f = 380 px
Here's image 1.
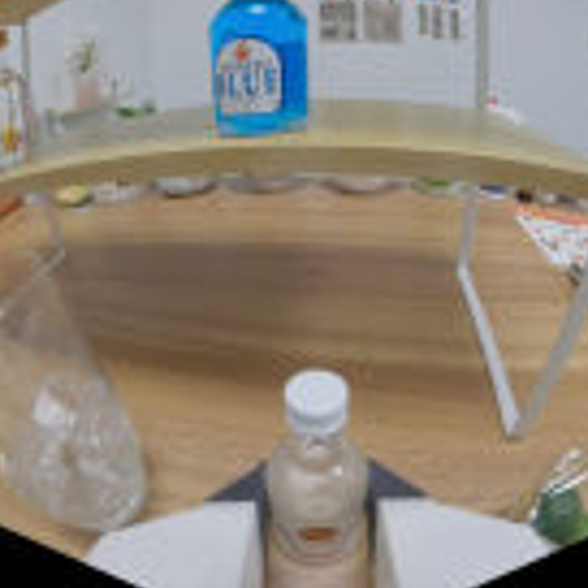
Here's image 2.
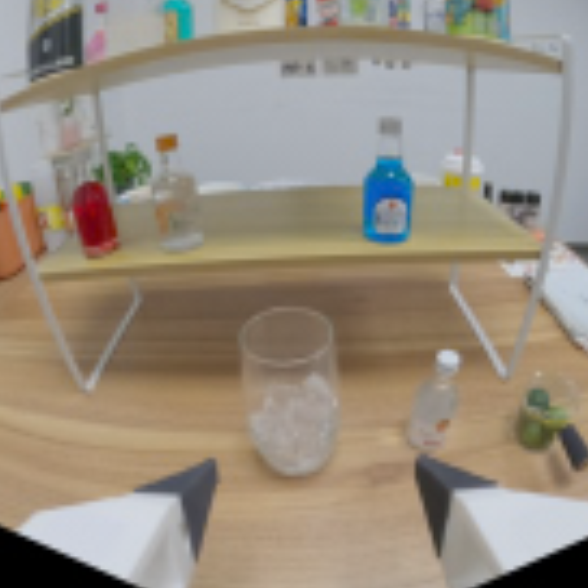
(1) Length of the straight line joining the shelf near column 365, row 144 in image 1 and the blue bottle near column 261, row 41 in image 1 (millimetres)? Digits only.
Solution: 55
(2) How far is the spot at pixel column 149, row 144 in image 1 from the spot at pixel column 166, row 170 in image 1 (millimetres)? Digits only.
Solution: 28
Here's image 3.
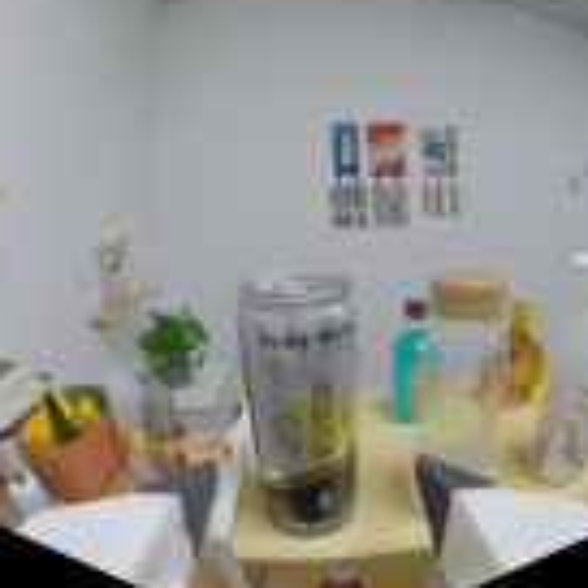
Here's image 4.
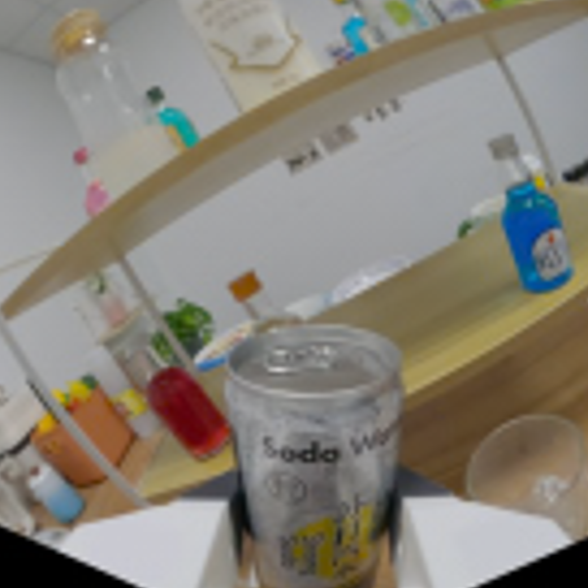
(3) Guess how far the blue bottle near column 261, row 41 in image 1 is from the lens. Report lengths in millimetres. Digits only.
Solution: 114
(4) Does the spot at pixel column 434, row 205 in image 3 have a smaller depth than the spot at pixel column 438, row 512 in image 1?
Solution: No.
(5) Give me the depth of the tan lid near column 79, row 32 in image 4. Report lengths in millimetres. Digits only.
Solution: 163
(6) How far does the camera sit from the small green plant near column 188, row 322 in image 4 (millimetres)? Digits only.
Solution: 1430
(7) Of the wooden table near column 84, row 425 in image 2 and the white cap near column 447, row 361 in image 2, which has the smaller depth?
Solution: white cap
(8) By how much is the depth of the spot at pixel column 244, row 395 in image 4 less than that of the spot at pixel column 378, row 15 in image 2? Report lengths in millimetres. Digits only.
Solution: 116
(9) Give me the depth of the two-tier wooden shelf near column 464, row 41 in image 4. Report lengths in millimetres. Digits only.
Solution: 150
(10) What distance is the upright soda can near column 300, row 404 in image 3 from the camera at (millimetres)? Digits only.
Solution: 157
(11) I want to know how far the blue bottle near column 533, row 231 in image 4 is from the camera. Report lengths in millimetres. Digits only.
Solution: 188
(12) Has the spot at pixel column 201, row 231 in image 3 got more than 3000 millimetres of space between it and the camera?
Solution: No.
